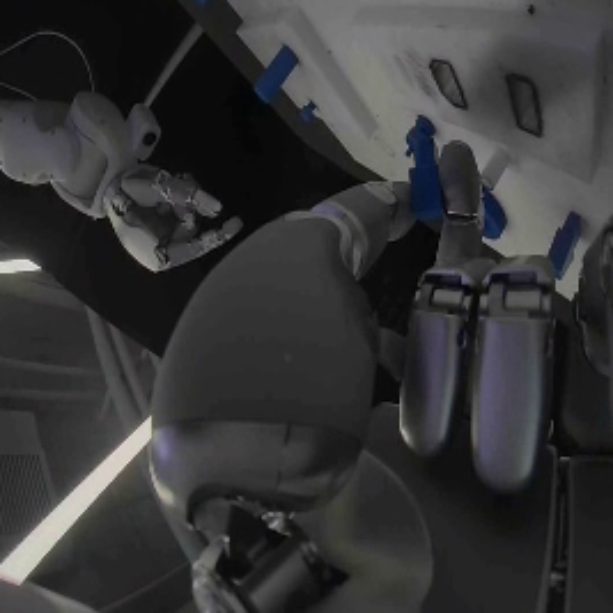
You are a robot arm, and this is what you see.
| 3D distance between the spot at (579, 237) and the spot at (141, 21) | 135.8 cm. |
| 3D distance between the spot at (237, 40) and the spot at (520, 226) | 42.7 cm. |
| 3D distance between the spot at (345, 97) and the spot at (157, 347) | 157.9 cm. |
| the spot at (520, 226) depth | 17.1 cm. |
